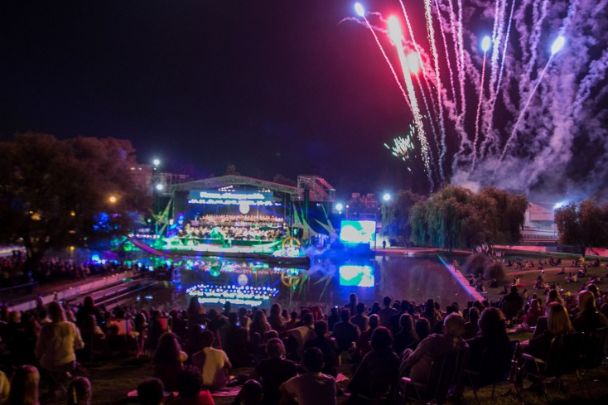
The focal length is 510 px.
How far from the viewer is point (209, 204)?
4805 centimetres

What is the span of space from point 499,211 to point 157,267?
24862mm

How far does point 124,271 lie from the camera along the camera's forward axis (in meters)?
27.1

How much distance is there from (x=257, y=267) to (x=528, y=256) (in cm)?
1865

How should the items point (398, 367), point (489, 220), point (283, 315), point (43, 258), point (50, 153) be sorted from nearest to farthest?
point (398, 367)
point (283, 315)
point (50, 153)
point (43, 258)
point (489, 220)

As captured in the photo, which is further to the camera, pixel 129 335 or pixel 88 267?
pixel 88 267

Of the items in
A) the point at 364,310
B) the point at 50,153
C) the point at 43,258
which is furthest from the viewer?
the point at 43,258

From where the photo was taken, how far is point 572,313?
25.7 ft

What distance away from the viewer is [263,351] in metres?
7.38

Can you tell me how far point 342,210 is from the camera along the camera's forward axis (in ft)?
178

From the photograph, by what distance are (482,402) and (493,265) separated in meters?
23.3

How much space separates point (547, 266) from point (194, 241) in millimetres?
26537

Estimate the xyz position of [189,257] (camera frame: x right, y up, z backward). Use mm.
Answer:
(-8388, -3984, -37494)

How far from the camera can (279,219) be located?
46.2m

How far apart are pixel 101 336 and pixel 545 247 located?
36.7 metres

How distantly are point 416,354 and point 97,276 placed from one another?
75.1ft

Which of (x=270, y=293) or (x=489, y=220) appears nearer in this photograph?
(x=270, y=293)

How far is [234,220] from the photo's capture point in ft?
152

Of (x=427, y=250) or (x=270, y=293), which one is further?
(x=427, y=250)

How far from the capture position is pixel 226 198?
152ft

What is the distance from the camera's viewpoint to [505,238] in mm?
38120

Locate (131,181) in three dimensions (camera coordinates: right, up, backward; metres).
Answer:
(-9.91, 1.20, -29.25)

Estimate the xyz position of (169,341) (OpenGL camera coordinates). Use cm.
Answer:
(-143, -147, -548)
